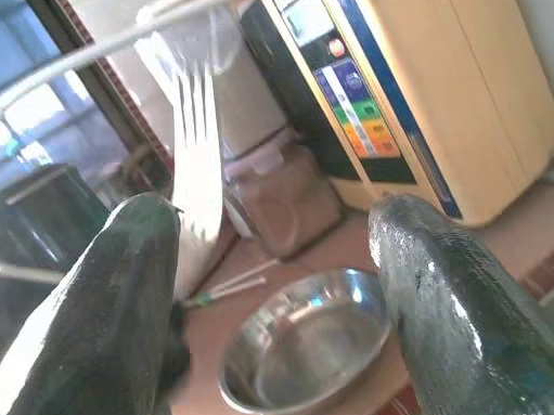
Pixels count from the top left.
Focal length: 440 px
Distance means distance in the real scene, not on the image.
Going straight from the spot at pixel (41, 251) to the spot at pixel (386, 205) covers 0.493 m.
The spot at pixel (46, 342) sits 0.058 m from the camera.
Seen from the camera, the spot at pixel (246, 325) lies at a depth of 0.452 m.
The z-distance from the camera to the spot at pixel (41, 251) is 0.487 m.
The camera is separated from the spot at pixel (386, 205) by 0.096 m.
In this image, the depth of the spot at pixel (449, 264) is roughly 0.070 m.
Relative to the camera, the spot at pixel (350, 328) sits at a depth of 0.399 m.
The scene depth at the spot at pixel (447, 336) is 0.069 m.
